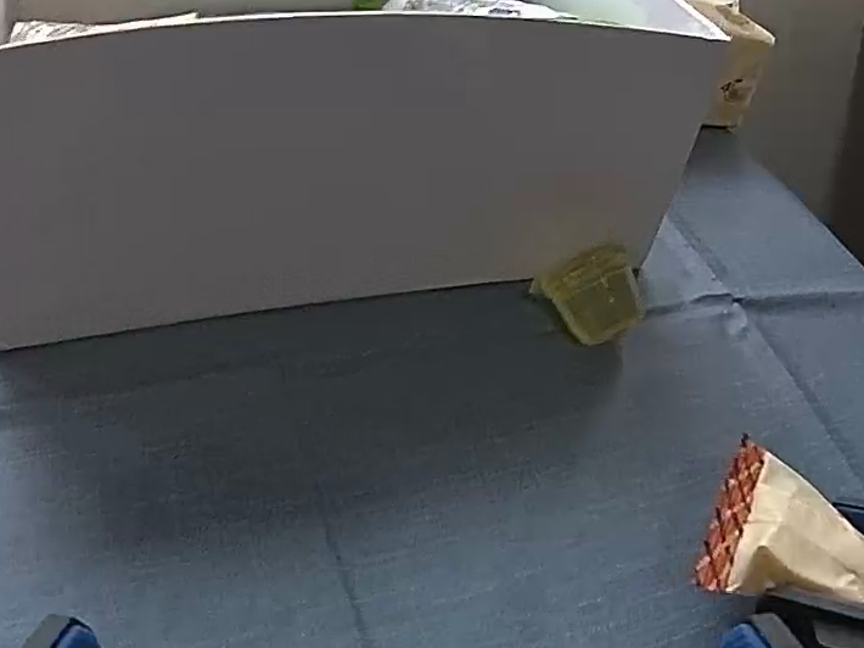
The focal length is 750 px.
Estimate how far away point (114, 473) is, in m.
0.228
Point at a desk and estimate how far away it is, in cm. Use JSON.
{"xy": [309, 537], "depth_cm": 22.5}
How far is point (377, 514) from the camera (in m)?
0.233
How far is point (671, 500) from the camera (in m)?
0.253
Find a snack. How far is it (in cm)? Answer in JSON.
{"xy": [790, 543], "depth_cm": 20.3}
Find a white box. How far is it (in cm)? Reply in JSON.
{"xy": [309, 196], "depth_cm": 24.7}
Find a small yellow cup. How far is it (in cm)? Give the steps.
Location: (595, 290)
Opposite edges: (571, 257), (615, 340)
Size in the image = √((615 - 571)² + (340 - 257)²) = 94 px
Physical size ≈ 3.8 cm
Distance from the camera = focal length × physical size / size in the image = 750 × 3.8 / 94 = 30.3 cm
